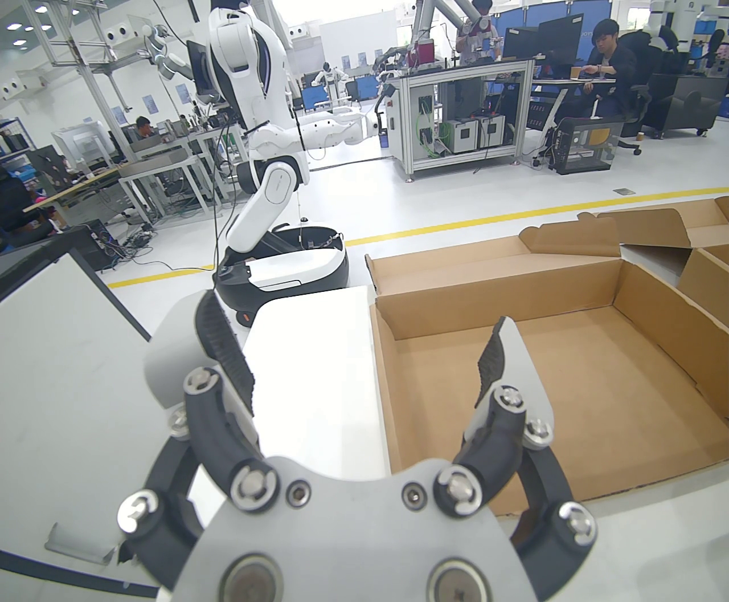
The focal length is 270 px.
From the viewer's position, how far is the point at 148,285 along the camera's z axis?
2120mm

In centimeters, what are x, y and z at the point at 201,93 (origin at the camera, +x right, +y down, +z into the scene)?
(-56.9, -77.7, 95.3)

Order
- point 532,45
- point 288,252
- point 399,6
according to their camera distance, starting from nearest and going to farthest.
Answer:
point 288,252 < point 532,45 < point 399,6

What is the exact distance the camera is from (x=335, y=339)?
39.3cm

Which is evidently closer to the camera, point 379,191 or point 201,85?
point 201,85

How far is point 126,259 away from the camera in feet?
8.565

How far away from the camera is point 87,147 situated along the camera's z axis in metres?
2.770

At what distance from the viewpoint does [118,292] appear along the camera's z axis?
7.033 feet

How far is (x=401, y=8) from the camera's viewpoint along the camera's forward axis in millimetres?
3809

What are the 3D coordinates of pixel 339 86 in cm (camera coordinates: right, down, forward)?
(-28.4, -376.1, 456.3)

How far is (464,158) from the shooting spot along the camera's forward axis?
2729mm

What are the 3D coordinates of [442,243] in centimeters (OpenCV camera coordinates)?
(59.0, -41.3, 184.4)

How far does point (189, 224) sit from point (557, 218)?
11.331 feet

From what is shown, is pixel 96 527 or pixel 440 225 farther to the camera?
pixel 440 225

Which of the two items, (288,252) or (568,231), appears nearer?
(568,231)

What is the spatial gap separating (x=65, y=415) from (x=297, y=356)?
12.51 inches

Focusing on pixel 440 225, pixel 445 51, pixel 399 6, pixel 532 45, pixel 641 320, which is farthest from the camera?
pixel 399 6

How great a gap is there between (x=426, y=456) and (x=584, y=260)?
316mm

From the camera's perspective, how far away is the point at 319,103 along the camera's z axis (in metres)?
4.761

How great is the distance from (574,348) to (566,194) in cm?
249.9

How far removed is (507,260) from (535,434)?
0.462 meters

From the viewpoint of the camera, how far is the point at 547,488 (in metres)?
0.068

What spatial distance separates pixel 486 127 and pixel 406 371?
10.447ft
